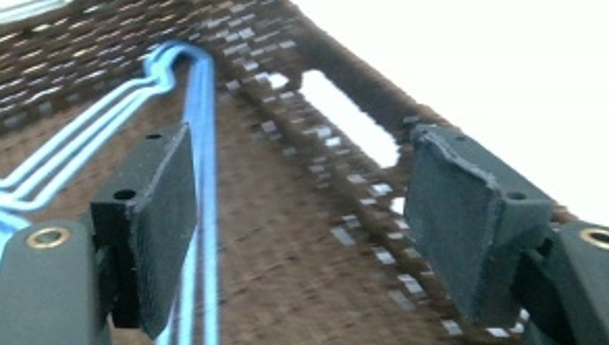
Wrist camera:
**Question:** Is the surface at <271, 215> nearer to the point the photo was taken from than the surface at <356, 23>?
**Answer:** Yes

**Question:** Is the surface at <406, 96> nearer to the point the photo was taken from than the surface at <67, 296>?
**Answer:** No

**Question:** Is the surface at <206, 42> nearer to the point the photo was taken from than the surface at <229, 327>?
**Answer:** No

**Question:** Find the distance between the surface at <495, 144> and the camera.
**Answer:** About 36.4 cm

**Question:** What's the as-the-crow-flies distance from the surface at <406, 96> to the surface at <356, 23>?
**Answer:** About 25.9 cm

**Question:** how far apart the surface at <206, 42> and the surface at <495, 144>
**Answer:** About 24.1 cm

